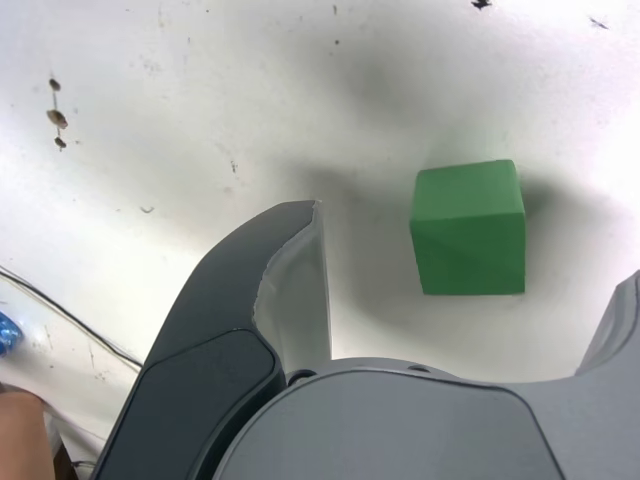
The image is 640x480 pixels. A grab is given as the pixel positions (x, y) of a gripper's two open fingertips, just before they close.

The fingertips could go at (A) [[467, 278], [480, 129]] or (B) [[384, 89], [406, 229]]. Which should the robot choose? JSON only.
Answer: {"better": "A", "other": "finger_hits_object"}

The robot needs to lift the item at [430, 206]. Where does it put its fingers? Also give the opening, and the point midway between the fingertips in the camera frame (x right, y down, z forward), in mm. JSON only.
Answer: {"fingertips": [[396, 220], [546, 209]], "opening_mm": 61, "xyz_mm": [66, -11, 171]}

